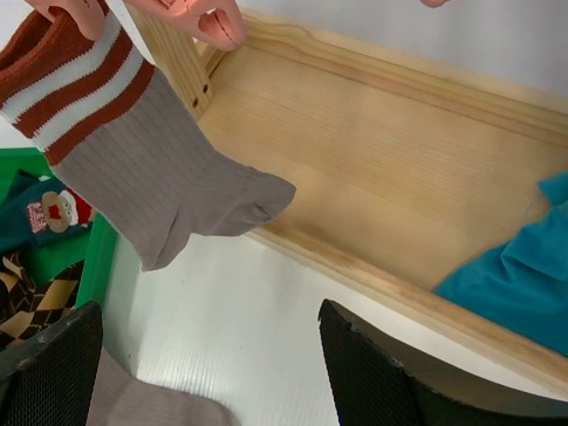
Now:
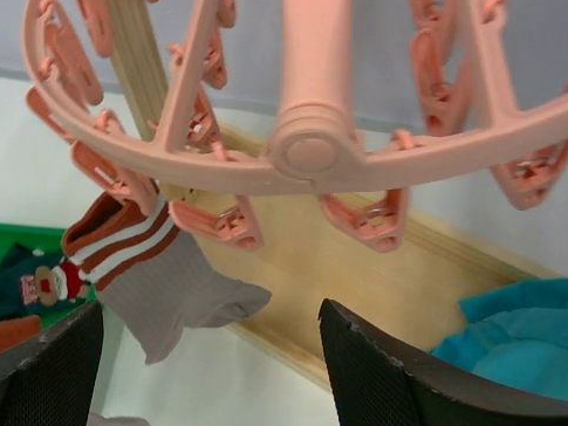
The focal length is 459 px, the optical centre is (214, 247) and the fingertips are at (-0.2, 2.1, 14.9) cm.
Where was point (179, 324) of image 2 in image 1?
[180, 224]
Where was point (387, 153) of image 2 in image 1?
out of view
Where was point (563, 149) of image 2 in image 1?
out of view
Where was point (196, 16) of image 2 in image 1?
out of view
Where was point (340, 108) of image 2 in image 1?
out of view
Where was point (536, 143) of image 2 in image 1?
out of view
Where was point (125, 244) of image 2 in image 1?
[76, 94]
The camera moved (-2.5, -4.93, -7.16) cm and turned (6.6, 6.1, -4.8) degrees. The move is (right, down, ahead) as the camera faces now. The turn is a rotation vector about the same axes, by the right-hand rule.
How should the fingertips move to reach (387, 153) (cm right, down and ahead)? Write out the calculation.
Match in image 1: out of view, so can't triangulate
Estimated depth ≈ 14.2 cm
Right of the camera = (x - centre x) × depth / focal length = (387 - 214) × 14.2 / 459 = 5.4 cm
Down from the camera = (y - centre y) × depth / focal length = (153 - 247) × 14.2 / 459 = -2.9 cm
Offset = (right, down, depth) - fingertips = (5.4, -2.9, 14.2) - (-0.2, 2.1, 14.9) = (5.6, -5.0, -0.7) cm
If I closed now, would that point be between the fingertips? no
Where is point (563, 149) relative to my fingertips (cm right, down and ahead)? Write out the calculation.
Match in image 1: out of view, so can't triangulate
Estimated depth ≈ 16.8 cm
Right of the camera ≈ 13.0 cm
Down from the camera ≈ -3.7 cm
Offset = (right, down, depth) - fingertips = (13.0, -3.7, 16.8) - (-0.2, 2.1, 14.9) = (13.2, -5.8, 1.9) cm
If I closed now, would that point be between the fingertips? no
